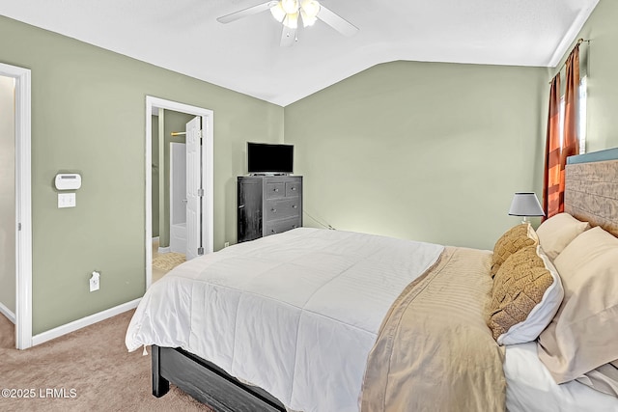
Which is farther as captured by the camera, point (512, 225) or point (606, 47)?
point (512, 225)

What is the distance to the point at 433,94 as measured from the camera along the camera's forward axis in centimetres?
400

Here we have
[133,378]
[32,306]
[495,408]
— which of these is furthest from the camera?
[32,306]

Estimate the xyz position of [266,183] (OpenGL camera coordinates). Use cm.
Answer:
(-55, 28, -409)

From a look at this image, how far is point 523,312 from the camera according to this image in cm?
110

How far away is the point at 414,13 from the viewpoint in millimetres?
2771

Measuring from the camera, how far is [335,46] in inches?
137

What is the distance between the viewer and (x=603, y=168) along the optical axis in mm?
1771

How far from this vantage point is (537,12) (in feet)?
7.96

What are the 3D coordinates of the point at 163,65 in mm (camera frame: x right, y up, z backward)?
(-1469, 1425, -3223)

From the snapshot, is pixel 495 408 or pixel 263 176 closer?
pixel 495 408

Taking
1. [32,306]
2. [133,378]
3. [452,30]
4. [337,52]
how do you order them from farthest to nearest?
[337,52]
[452,30]
[32,306]
[133,378]

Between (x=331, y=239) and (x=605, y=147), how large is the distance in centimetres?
194

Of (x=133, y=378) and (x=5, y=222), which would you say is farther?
(x=5, y=222)

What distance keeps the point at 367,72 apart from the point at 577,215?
10.2 ft

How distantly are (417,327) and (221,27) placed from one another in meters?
2.87

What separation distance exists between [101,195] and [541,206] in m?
4.13

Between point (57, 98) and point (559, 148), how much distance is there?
4357mm

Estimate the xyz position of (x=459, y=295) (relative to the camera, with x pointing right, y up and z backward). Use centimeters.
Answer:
(69, -41, -147)

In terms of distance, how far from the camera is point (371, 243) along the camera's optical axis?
8.43ft

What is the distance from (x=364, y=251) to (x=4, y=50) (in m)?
2.90

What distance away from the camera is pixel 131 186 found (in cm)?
306

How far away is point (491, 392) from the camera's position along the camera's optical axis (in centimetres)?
100
